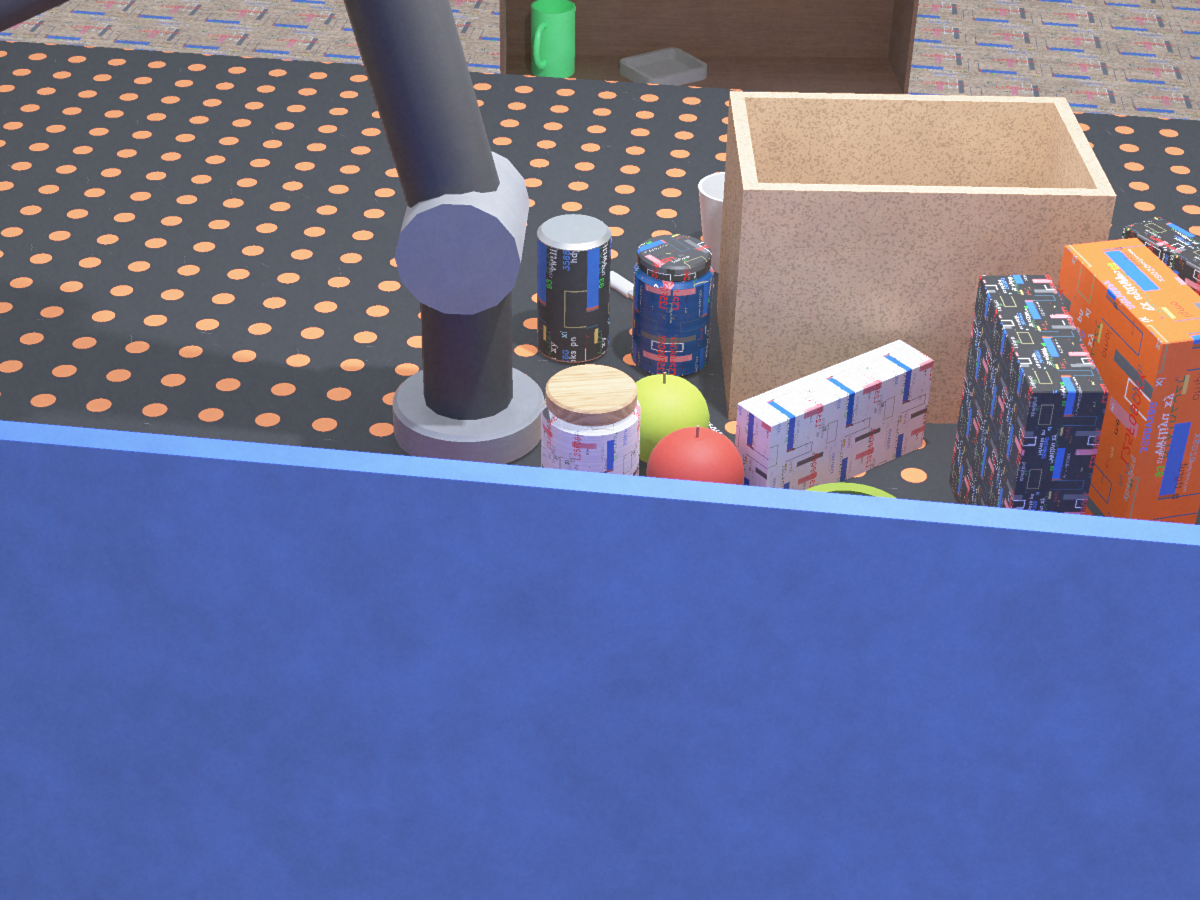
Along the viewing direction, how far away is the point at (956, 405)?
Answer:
1.60 metres
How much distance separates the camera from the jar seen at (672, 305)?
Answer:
1.62 metres
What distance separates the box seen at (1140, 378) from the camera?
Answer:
1.35 metres
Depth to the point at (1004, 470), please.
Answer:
1.36 metres
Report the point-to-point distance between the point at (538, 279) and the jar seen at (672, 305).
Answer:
0.13 metres
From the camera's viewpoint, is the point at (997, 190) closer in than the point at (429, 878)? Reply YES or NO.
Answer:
NO
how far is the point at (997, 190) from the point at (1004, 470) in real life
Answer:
0.26 metres
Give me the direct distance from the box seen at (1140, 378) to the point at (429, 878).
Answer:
0.62 metres
